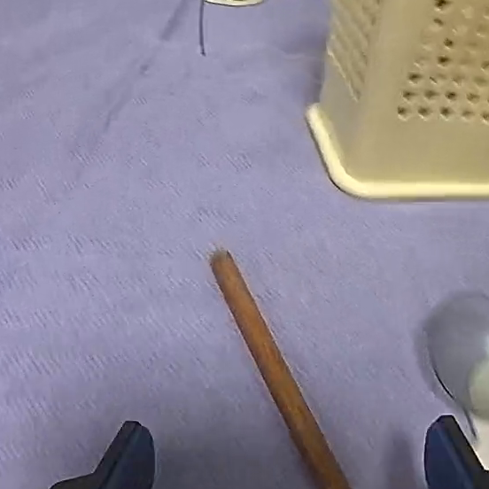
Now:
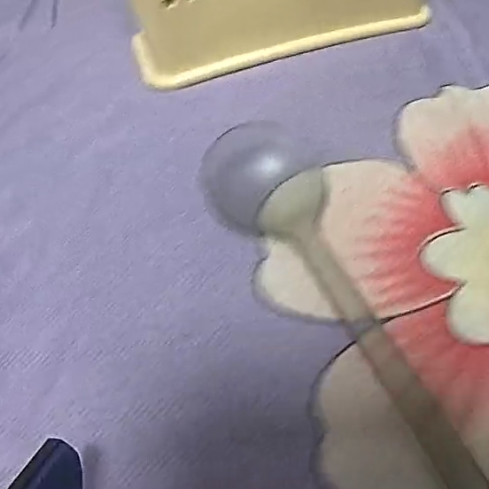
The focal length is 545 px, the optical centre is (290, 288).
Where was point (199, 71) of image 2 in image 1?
[393, 188]
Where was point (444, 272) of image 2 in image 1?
out of view
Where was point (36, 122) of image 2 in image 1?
[199, 178]
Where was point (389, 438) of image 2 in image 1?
out of view
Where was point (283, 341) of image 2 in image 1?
out of view
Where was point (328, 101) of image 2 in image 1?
out of view
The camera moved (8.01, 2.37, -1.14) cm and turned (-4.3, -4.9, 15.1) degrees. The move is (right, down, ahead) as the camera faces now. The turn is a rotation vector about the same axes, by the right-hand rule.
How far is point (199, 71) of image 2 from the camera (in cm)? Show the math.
Same point in image 1: (393, 188)
Lens distortion: too large to triangulate
Estimated depth ≈ 20.8 cm
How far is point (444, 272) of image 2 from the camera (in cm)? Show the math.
Same point in image 1: out of view, so can't triangulate
Estimated depth ≈ 14.6 cm
